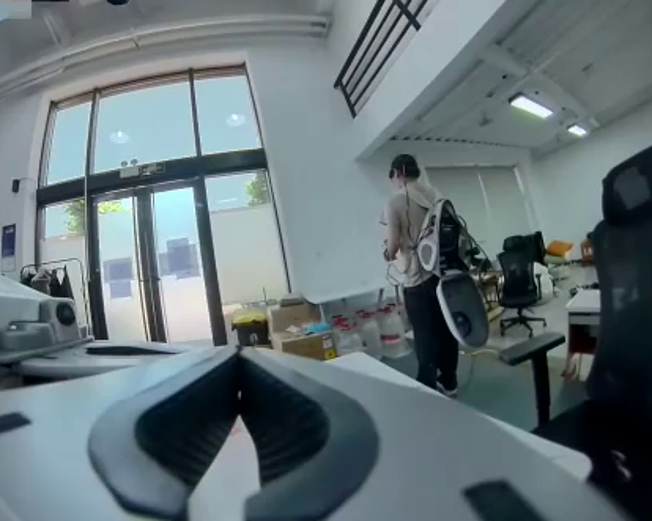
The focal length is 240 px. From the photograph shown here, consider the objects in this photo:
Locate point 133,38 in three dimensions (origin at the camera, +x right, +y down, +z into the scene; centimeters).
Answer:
(-231.6, -303.8, 167.0)

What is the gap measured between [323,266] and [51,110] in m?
4.718

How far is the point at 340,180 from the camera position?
9.660 ft

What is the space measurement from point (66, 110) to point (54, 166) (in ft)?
3.278

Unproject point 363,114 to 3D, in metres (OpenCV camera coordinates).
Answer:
(0.515, -1.656, 2.564)

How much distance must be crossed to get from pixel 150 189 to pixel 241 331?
2.055 m

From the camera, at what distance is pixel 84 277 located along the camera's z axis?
1.833 m

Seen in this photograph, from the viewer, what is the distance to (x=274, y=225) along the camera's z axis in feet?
9.495

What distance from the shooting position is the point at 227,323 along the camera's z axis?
102.43 inches

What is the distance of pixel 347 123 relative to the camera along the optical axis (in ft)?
9.977

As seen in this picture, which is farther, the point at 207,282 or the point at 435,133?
the point at 435,133

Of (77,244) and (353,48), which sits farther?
(353,48)

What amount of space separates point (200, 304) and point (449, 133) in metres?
4.143

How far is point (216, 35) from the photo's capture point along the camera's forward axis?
2.314m

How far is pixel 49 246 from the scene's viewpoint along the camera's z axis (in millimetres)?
1682

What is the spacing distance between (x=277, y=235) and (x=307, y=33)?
127.55 inches

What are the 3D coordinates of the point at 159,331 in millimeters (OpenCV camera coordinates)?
(-1838, 883, 2259)

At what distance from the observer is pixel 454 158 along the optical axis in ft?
11.882

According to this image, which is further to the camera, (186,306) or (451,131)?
(451,131)

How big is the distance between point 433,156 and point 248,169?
2.734m

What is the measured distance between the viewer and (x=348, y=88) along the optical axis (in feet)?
9.488
